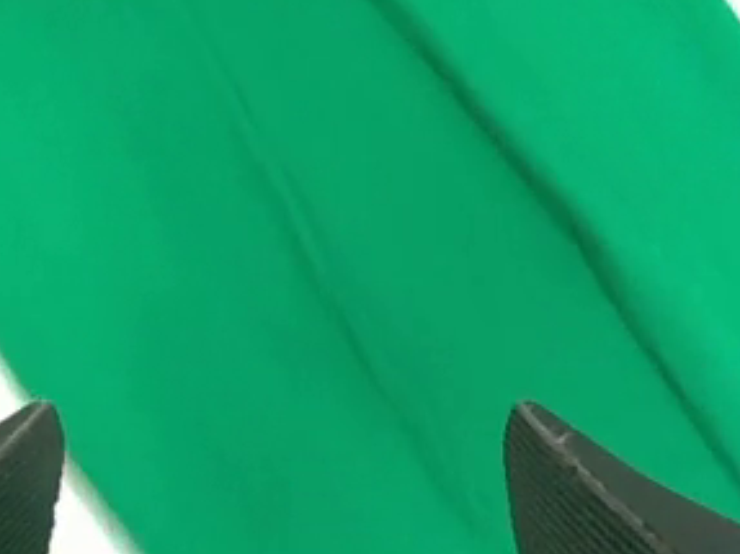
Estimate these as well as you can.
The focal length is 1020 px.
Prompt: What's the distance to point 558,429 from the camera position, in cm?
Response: ~13.5 centimeters

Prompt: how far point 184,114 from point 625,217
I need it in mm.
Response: ~142 millimeters

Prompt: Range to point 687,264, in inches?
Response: ~13.1 inches

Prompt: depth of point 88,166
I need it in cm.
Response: ~29.8 centimeters

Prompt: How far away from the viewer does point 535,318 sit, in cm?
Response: ~32.4 centimeters

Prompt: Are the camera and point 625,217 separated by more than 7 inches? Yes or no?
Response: yes

